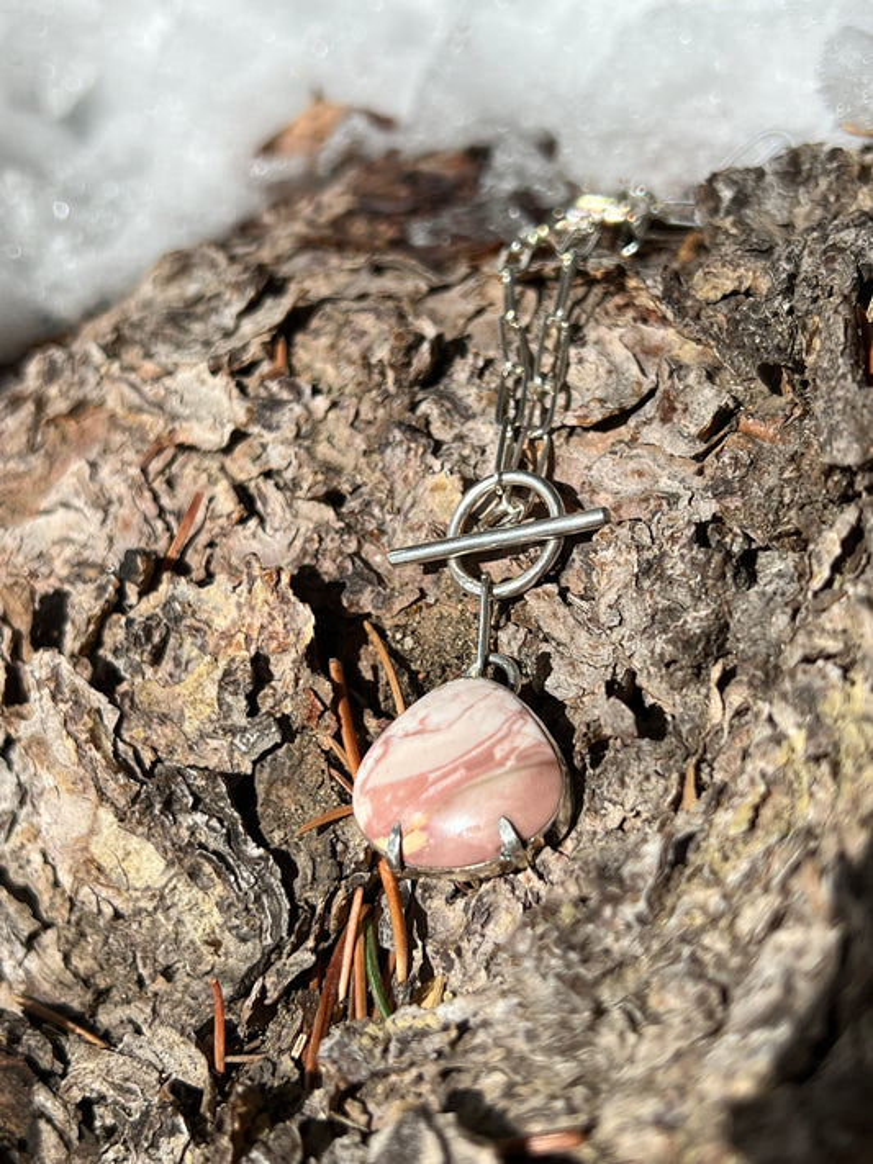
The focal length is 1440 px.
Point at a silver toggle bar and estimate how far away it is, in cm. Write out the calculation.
Location: (500, 537)
Endpoints: (389, 559), (608, 516)
Apparent size = √((608 - 389)² + (559 - 516)²) = 223 px
Physical size ≈ 2.4 cm
Depth = focal length × physical size / apparent size = 1440 × 2.4 / 223 = 15.5 cm
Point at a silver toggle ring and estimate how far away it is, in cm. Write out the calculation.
Location: (546, 549)
Endpoints: (493, 596), (521, 470)
Apparent size = √((521 - 493)² + (596 - 470)²) = 129 px
Physical size ≈ 1.4 cm
Depth = focal length × physical size / apparent size = 1440 × 1.4 / 129 = 15.6 cm
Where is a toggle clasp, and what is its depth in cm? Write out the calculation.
Location: (503, 534)
Endpoints: (392, 563), (605, 509)
Apparent size = √((605 - 392)² + (563 - 509)²) = 220 px
Physical size ≈ 2.4 cm
Depth = focal length × physical size / apparent size = 1440 × 2.4 / 220 = 15.7 cm
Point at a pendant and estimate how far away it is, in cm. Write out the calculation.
Location: (462, 785)
Endpoints: (357, 822), (557, 750)
Apparent size = √((557 - 357)² + (822 - 750)²) = 213 px
Physical size ≈ 2.1 cm
Depth = focal length × physical size / apparent size = 1440 × 2.1 / 213 = 14.2 cm
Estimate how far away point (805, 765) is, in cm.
12.3
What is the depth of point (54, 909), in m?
0.148
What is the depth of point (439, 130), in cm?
15.5
